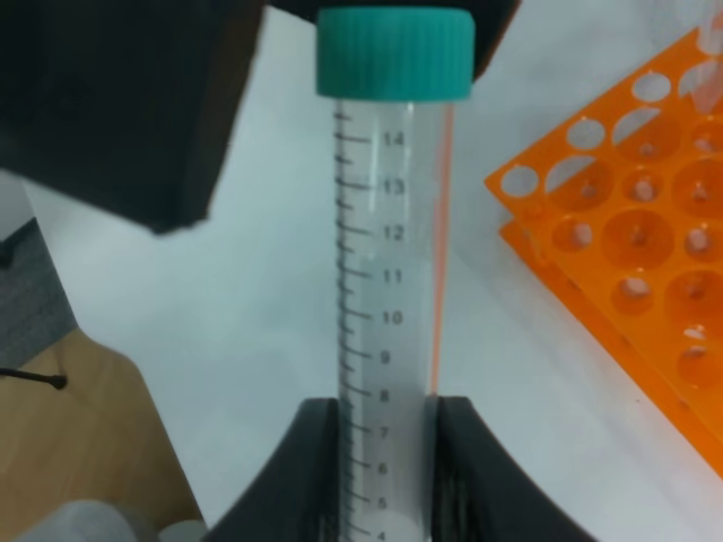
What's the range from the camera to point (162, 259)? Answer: 416 millimeters.
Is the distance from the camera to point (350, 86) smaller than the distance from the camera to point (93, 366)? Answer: Yep.
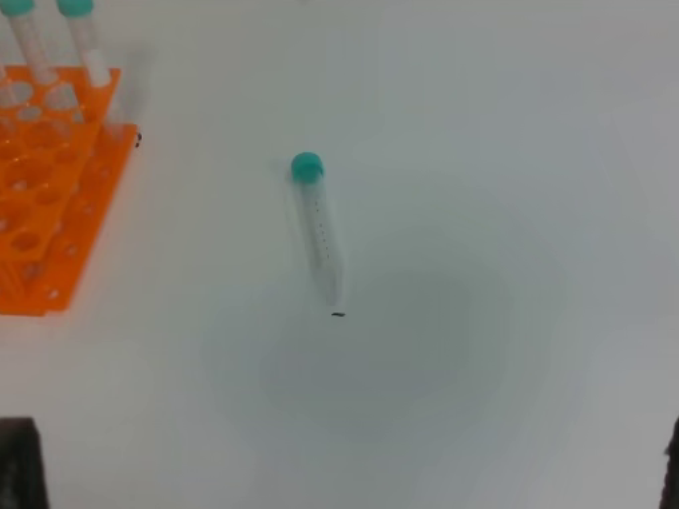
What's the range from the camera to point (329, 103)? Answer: 603 millimeters.
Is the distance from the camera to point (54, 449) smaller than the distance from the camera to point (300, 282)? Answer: Yep.
